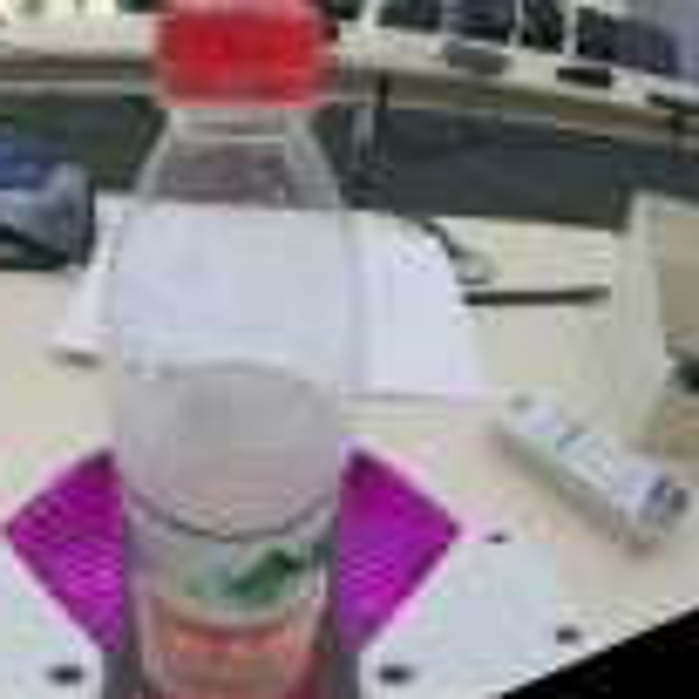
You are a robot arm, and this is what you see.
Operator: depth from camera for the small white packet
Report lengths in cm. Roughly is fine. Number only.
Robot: 31
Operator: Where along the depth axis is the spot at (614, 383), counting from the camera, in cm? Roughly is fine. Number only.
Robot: 43
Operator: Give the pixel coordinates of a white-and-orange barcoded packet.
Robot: not in view
